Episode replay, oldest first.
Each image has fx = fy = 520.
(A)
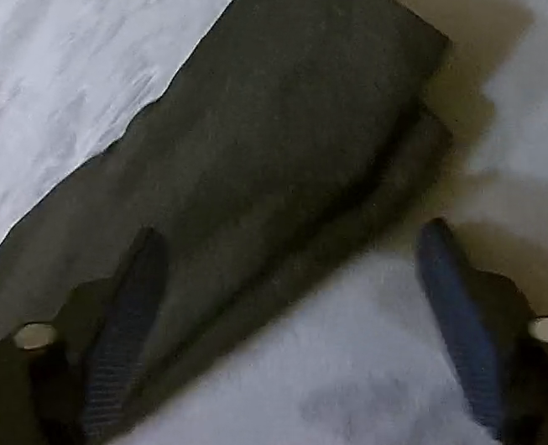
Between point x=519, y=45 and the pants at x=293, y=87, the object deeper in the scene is the pants at x=293, y=87.
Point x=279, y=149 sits 14.3 centimetres from the camera.
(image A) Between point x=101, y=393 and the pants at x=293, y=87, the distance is 10.0 centimetres.
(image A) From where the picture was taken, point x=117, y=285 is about 9.7 centimetres away.
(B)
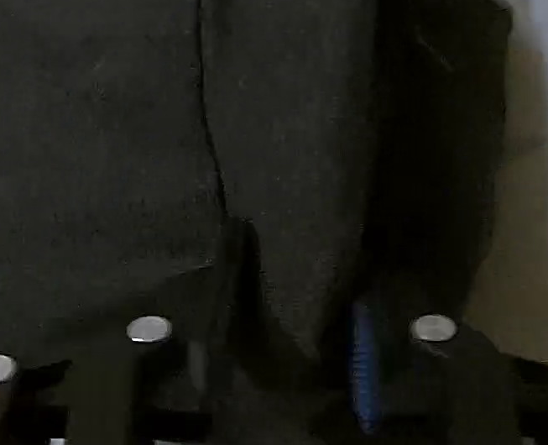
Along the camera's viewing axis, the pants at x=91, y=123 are 16.5 centimetres out.
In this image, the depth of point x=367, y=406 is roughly 7.5 centimetres.
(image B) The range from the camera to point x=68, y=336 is 15.5 centimetres.
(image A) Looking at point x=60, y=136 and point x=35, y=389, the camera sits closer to point x=35, y=389.
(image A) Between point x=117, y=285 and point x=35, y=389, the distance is 2.9 centimetres.
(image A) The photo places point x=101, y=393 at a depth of 8.3 centimetres.
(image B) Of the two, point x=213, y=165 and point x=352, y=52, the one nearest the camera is point x=352, y=52.
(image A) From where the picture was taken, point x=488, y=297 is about 8.6 centimetres away.
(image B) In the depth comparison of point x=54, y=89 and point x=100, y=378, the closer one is point x=100, y=378.
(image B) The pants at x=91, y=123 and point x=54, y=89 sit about 2.5 centimetres from each other.
